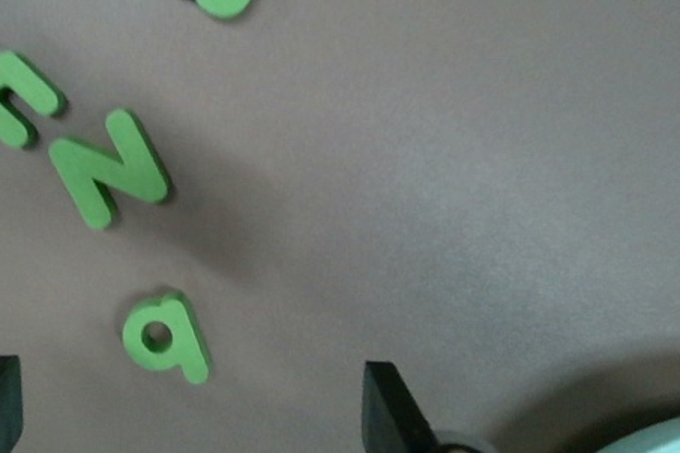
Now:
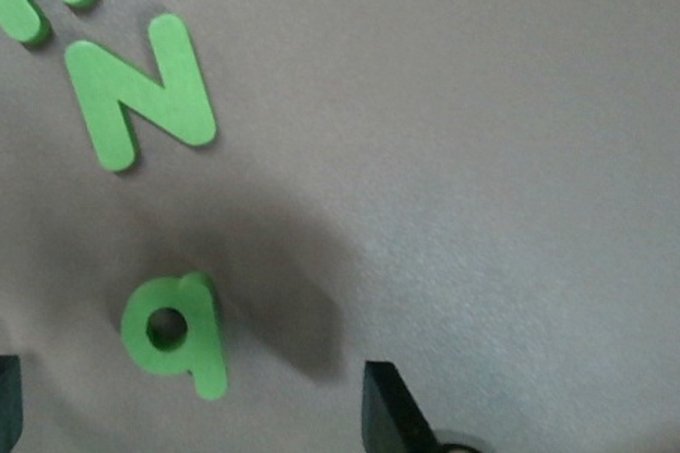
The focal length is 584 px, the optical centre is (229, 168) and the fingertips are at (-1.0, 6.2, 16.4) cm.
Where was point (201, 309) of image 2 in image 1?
[180, 318]
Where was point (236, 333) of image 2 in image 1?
[210, 332]
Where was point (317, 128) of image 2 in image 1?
[247, 174]
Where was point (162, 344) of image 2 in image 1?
[155, 347]
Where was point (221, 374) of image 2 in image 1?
[202, 364]
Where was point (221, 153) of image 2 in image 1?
[177, 204]
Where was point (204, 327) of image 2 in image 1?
[184, 331]
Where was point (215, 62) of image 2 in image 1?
[160, 138]
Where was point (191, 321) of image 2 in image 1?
[173, 328]
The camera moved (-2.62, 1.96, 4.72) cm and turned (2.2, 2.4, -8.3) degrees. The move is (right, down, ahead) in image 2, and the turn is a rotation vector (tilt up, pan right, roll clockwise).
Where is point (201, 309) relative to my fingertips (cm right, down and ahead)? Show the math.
Same point in image 1: (180, 318)
Lens distortion: small
With the camera's turn undone = (180, 318) rotated by (-2.2, -2.4, 8.3) degrees = (132, 332)
Shift in x = 132 - 201 = -69 px
Pixels from centre = 132 - 229 = -97 px
Depth = (focal length * move right - pixels from centre * move ahead) / shift = (584 * (-2.62) - (-97) * 4.72) / (-69) = (-1530.08 - (-457.84)) / (-69) = -1072.24 / (-69) = 15.5 cm
Right of the camera = (x - centre x) * depth / focal length = (201 - 229) * 15.5 / 584 = -0.7 cm
Down from the camera = (y - centre y) * depth / focal length = (309 - 168) * 15.5 / 584 = 3.7 cm
From the fingertips = (right, down, depth) - fingertips = (-0.7, 3.7, 15.5) - (-1.0, 6.2, 16.4) = (0.3, -2.5, -0.9) cm
Between the fingers? no
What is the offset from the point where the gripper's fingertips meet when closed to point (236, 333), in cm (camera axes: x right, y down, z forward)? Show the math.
Same point in image 1: (210, 332)
Lens distortion: small
With the camera's turn undone = (210, 332) rotated by (-2.2, -2.4, 8.3) degrees = (160, 351)
Shift in x = 160 - 236 = -76 px
Pixels from centre = 160 - 229 = -69 px
Depth = (focal length * move right - pixels from centre * move ahead) / shift = (584 * (-2.62) - (-69) * 4.72) / (-76) = (-1530.08 - (-325.68)) / (-76) = -1204.4 / (-76) = 15.8 cm
Right of the camera = (x - centre x) * depth / focal length = (236 - 229) * 15.8 / 584 = 0.2 cm
Down from the camera = (y - centre y) * depth / focal length = (333 - 168) * 15.8 / 584 = 4.5 cm
From the fingertips = (right, down, depth) - fingertips = (0.2, 4.5, 15.8) - (-1.0, 6.2, 16.4) = (1.2, -1.7, -0.6) cm
Between the fingers? maybe
